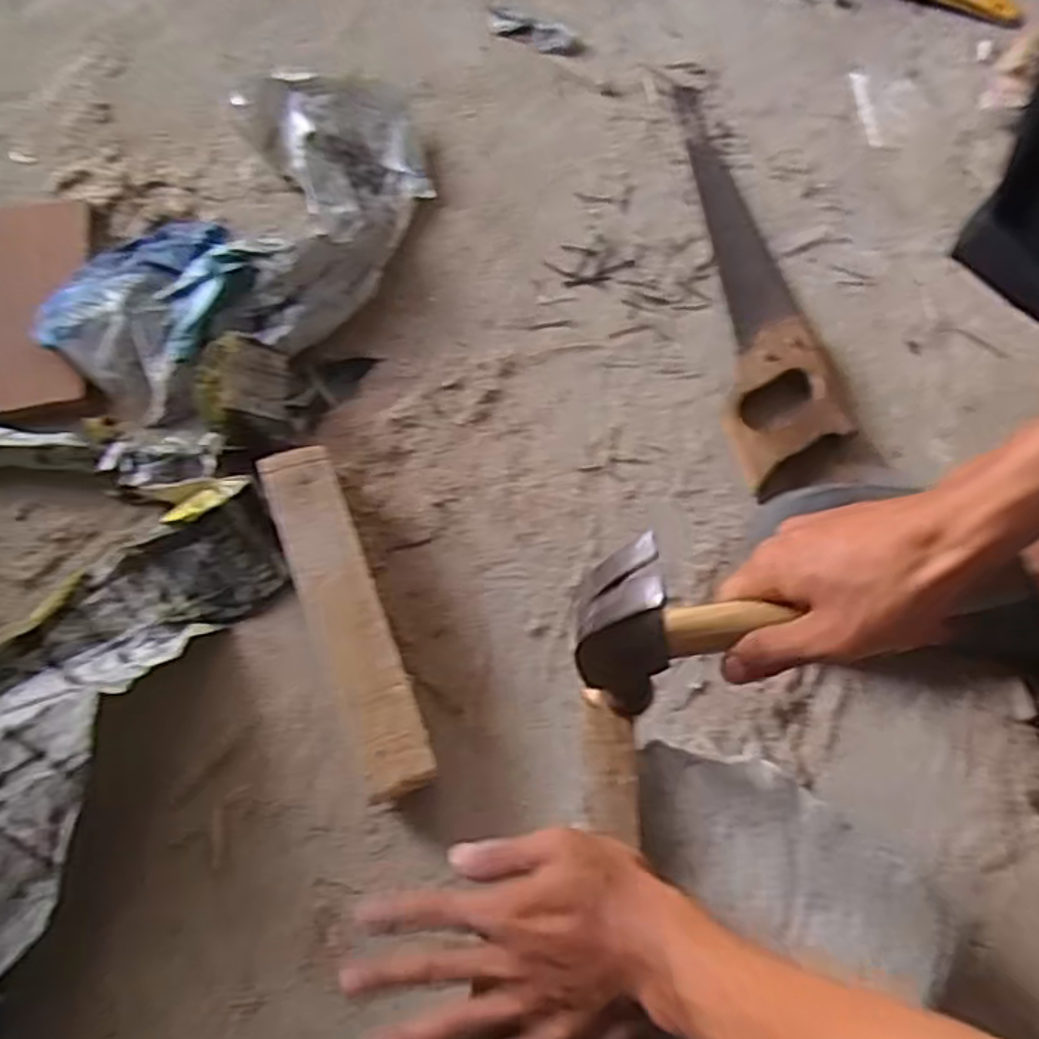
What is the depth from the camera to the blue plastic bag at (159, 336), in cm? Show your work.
Opposite edges: (265, 240), (140, 428)
Real size parallel to the image plane ~ 17.4 cm
Size in pixels = sqrt((265 - 140)**2 + (428 - 240)**2) = 226 px
Focal length ~ 850 px
Depth = focal length * real size / size in pixels = 850 * 17.4 / 226 = 65.4 cm
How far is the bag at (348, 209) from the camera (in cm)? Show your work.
Opposite edges: (298, 73), (298, 355)
Real size parallel to the image plane ~ 23.6 cm
Size in pixels = 355 - 73 = 282 px
Depth = focal length * real size / size in pixels = 850 * 23.6 / 282 = 71.1 cm
